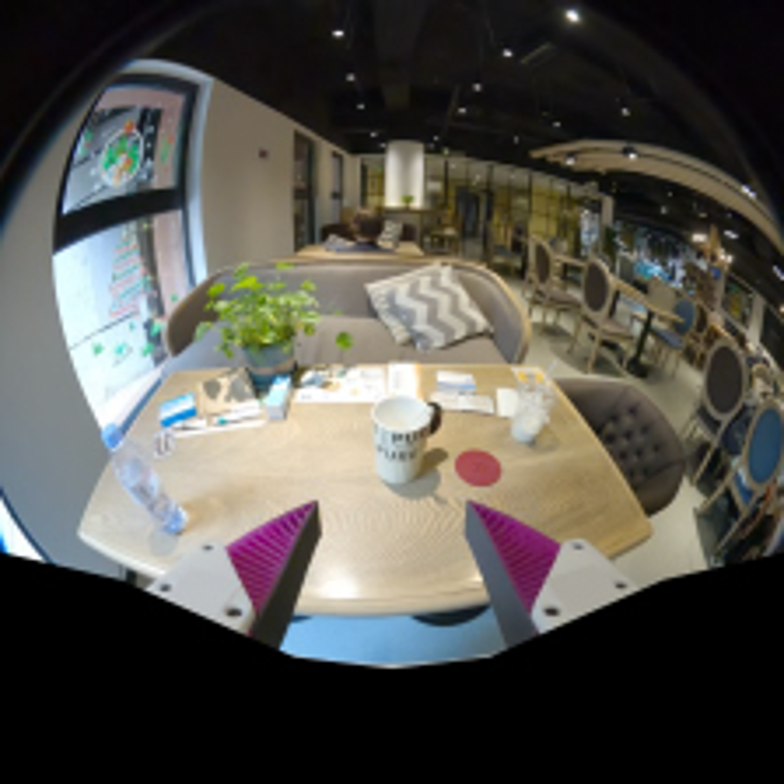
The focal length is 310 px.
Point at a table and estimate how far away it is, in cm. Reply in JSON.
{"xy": [369, 544], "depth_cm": 41.4}
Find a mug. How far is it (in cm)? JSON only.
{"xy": [407, 435], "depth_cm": 43.8}
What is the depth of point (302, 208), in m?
3.687
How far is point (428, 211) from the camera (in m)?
4.489
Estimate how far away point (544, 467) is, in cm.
54.3
